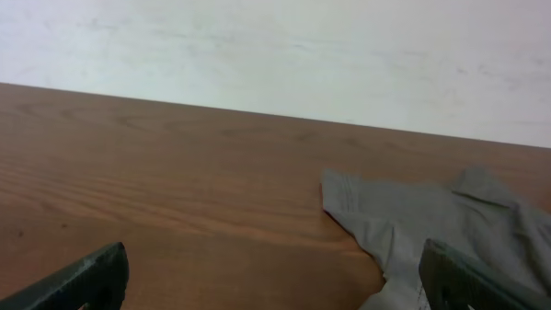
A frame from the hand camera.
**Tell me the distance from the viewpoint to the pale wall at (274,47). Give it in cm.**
The scene depth at the pale wall at (274,47) is 53.8 cm.

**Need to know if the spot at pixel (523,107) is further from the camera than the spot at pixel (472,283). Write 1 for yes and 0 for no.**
1

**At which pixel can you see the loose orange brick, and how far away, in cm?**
I'd need a view that shows the loose orange brick, and this one doesn't.

